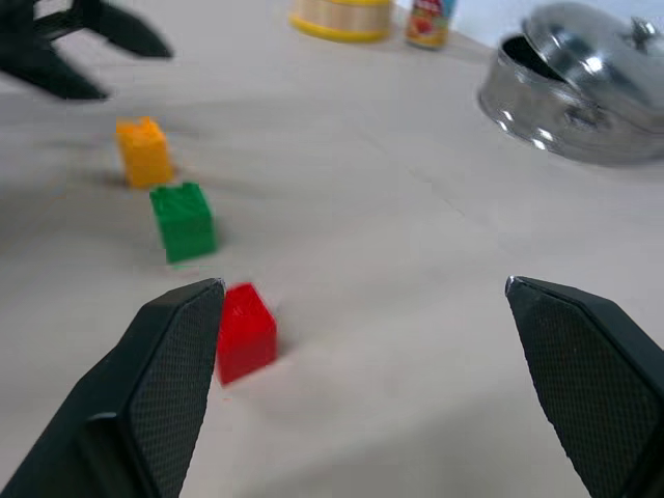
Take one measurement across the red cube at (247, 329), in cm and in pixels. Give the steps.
Physical span ≈ 4.6 cm
Opposite edges: (247, 282), (247, 375)
Span in the image = 375 - 282 = 93 px
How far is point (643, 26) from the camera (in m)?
0.45
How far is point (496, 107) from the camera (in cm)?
48.1
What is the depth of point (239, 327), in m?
0.18
